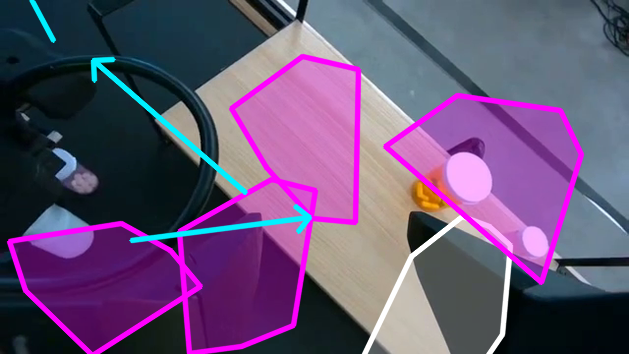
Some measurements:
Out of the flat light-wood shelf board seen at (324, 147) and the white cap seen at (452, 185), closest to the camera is the white cap.
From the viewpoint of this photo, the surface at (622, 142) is 168 cm away.
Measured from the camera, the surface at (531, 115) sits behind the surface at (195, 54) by 124 cm.
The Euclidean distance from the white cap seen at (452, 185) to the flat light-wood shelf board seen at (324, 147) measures 13 cm.
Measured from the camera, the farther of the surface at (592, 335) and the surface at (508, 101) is the surface at (508, 101).
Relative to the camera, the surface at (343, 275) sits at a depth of 29 cm.
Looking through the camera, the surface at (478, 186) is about 27 cm away.
